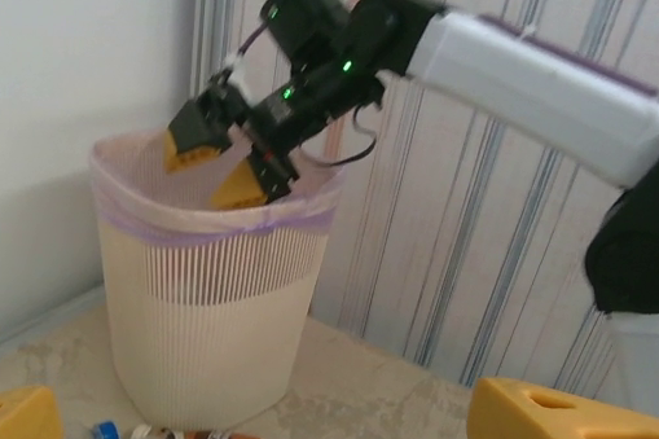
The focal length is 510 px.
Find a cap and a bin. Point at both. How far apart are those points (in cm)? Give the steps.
Cap: at (106, 435), depth ≈ 53.6 cm
Bin: at (210, 288), depth ≈ 48.2 cm
Offset across the image ≈ 20.2 cm
Depth offset = 53.6 − 48.2 = 5.4 cm
Total distance = √(offset across the image² + depth offset²) = √(20.2² + 5.4²) = 20.9 cm
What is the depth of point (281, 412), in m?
0.638
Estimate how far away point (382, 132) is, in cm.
75.0
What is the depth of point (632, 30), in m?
0.558
